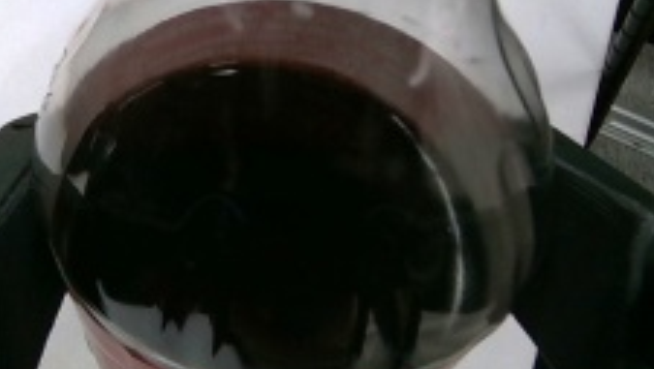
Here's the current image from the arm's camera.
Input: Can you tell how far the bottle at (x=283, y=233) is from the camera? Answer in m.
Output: about 0.065 m
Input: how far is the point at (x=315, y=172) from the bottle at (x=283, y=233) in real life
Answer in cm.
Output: about 0.7 cm
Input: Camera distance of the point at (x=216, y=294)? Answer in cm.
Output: about 6.7 cm
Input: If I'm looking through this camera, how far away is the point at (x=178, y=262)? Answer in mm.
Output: about 66 mm
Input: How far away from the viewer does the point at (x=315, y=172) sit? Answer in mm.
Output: about 64 mm
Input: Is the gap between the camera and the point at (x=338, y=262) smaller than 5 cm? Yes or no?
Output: no
